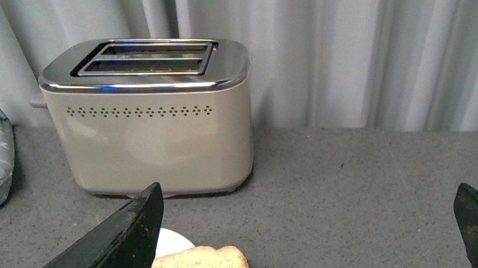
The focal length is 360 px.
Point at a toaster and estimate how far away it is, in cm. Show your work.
Pixel: (148, 110)
Endpoints: (52, 117), (250, 117)
Span in the image = 250 − 52 = 198 px
Real span ≈ 23.9 cm
Depth = focal length × real span / span in the image = 360 × 23.9 / 198 = 43.5 cm
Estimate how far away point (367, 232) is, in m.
0.446
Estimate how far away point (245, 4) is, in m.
0.596
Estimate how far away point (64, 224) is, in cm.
46.0
